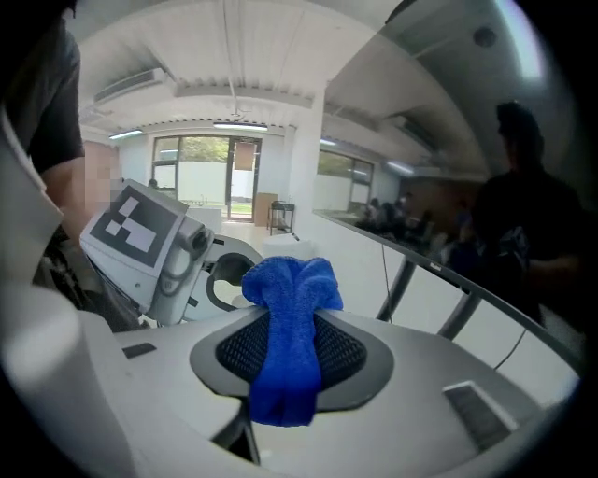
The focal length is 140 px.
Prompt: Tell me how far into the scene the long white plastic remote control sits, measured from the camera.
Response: I can't see the long white plastic remote control here.

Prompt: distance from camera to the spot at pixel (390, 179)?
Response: That's 29 centimetres.

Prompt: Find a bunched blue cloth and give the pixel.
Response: (290, 327)

